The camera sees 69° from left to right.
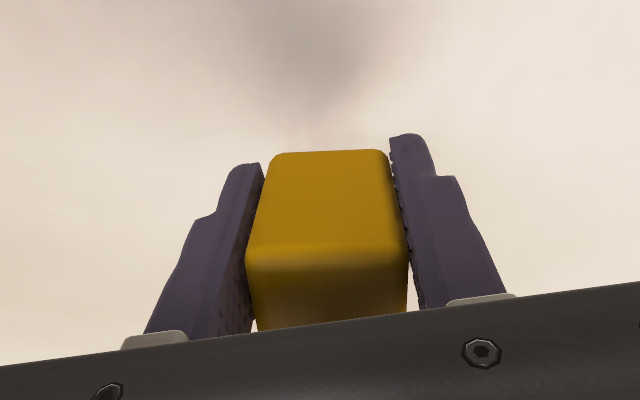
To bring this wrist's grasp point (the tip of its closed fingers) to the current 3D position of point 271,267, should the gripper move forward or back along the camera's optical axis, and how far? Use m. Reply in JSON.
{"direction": "back", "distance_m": 0.049}

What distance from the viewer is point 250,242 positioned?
0.356 feet

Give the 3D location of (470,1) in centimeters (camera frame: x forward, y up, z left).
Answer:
(16.8, 7.2, -5.4)

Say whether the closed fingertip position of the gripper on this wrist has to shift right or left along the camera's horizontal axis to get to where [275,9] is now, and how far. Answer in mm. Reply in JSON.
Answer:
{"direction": "left", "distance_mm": 19}

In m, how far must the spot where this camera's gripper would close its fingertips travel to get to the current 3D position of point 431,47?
0.069

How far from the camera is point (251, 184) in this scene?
137mm

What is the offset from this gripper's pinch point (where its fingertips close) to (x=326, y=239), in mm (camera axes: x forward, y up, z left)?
(-48, -17, 2)

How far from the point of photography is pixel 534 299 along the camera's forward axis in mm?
62

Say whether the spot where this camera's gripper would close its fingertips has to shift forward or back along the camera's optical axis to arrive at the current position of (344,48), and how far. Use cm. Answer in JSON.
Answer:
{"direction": "forward", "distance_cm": 2.6}

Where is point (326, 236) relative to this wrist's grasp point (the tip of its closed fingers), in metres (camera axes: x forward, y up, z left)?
(-0.047, -0.016, 0.002)

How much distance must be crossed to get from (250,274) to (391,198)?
0.134 ft

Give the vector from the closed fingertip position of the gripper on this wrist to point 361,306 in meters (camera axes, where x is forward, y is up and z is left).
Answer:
(-0.045, -0.033, -0.007)

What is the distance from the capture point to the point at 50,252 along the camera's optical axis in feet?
0.775

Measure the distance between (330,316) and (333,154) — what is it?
0.052m

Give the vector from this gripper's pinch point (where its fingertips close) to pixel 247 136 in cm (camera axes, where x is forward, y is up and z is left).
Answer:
(4.7, 1.9, 3.4)

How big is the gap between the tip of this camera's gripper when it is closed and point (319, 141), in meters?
0.050

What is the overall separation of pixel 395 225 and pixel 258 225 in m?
0.033

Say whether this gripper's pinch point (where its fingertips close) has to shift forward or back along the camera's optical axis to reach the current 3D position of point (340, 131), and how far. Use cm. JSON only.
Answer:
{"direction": "forward", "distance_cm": 4.4}

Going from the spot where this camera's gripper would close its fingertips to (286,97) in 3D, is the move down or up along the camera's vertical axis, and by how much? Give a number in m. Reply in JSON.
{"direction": "up", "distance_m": 0.034}

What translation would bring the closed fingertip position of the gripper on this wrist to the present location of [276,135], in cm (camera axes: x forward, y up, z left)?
(4.6, 2.0, 2.2)
